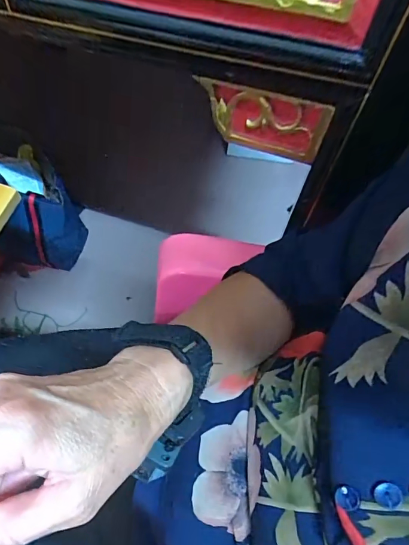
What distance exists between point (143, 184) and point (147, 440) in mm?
879

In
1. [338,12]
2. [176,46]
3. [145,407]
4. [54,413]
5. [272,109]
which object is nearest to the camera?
[54,413]

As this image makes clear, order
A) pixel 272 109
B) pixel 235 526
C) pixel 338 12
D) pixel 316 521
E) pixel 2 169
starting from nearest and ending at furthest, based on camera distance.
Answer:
pixel 316 521 → pixel 235 526 → pixel 338 12 → pixel 272 109 → pixel 2 169

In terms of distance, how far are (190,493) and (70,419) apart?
0.168 m

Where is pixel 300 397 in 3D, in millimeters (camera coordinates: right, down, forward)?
(63, 87, 264)

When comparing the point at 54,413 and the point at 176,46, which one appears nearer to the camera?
the point at 54,413

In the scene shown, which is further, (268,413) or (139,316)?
(139,316)

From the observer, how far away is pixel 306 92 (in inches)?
13.56

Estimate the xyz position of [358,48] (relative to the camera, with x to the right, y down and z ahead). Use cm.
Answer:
(9.4, -13.6, 31.2)

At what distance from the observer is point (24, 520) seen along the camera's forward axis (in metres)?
0.140

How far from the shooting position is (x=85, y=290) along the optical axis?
0.943 m

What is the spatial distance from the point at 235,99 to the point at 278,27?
0.069 metres

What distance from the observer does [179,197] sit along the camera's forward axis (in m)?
1.048

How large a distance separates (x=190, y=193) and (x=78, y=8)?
71.3 centimetres

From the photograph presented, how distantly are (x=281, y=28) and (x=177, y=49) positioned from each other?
76 mm

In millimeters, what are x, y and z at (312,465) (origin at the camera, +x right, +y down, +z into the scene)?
(65, 119, 230)

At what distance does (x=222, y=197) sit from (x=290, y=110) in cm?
69.5

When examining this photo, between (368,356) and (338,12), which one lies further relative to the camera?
(338,12)

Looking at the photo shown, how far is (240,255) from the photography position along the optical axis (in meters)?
0.436

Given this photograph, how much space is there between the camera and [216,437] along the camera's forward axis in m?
0.294

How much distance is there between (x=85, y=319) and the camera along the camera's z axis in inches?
35.90

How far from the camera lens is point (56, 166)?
95.2 centimetres

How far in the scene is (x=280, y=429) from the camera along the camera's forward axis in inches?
10.08
